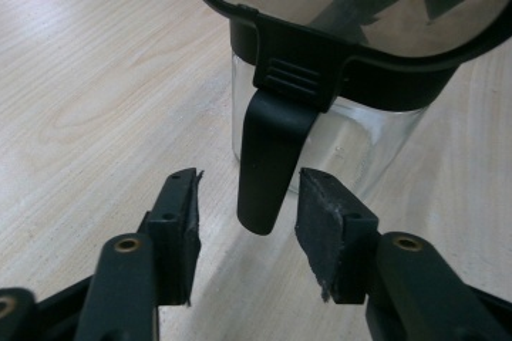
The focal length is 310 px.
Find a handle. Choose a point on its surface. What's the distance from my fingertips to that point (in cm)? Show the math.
Where the fingertips would meet: pixel (251, 191), depth ≈ 11.4 cm
Handle: pixel (280, 118), depth ≈ 8.8 cm
Forward = object depth - fingertip depth = 8.8 - 11.4 = -2.6 cm
Right of the fingertips ≈ 0.6 cm
Down from the fingertips ≈ -2.2 cm
Straight-line distance = √(forward² + right² + down²) = √((-2.6)² + 0.6² + (-2.2)²) = 3.5 cm
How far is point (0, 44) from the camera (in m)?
0.239
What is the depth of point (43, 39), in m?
0.244
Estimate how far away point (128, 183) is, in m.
0.161
